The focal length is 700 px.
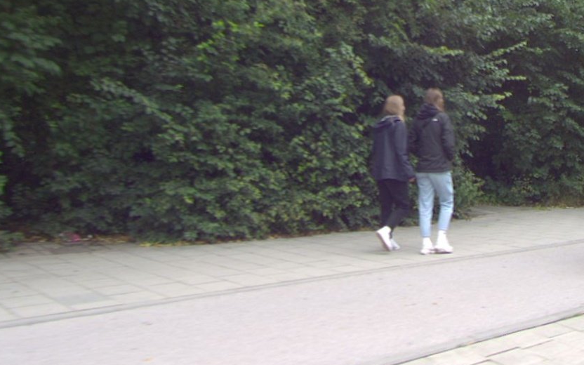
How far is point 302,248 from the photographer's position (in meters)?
7.87

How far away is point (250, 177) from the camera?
28.2 ft

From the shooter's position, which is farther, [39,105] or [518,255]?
[39,105]

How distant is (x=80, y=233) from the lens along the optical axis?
8692 millimetres

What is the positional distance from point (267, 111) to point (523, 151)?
20.8 ft

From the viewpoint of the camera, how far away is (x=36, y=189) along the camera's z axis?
862 cm

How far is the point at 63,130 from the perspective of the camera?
8495mm

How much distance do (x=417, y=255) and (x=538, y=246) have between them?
1757 millimetres

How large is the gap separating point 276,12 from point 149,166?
2379 mm

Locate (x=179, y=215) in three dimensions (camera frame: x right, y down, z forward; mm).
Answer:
(-1331, 368, 8429)

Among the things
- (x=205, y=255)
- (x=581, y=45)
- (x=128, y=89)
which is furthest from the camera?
(x=581, y=45)

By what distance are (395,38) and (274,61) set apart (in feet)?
5.39

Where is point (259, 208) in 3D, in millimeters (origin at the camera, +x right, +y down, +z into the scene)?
(-406, 317, 8964)

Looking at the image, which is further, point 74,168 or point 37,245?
point 74,168

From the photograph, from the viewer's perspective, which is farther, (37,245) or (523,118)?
(523,118)

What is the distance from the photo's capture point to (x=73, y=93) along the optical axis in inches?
318

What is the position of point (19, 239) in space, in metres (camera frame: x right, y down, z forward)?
(-2.96, 0.58, 7.84)

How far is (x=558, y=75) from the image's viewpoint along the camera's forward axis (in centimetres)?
1345

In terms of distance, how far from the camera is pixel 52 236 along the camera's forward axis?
28.0 ft

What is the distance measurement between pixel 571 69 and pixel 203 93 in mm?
8330

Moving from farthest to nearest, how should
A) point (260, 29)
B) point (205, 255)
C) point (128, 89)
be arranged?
point (260, 29), point (128, 89), point (205, 255)

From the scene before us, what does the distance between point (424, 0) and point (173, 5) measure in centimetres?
350

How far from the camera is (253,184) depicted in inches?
345
